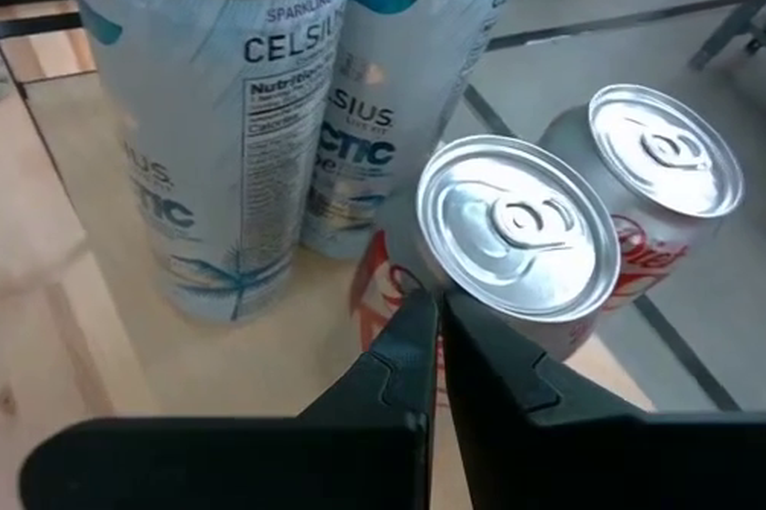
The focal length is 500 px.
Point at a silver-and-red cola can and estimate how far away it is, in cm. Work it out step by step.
Pixel: (640, 145)
Opposite edges: (611, 85), (680, 258)
Apparent size = sqrt((680 - 611)^2 + (258 - 85)^2) = 186 px
Physical size: about 6.0 cm
Distance = focal length * physical size / apparent size = 500 * 6.0 / 186 = 16.1 cm
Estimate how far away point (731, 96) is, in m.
2.371
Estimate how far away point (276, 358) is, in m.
0.208
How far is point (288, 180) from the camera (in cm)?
14.1
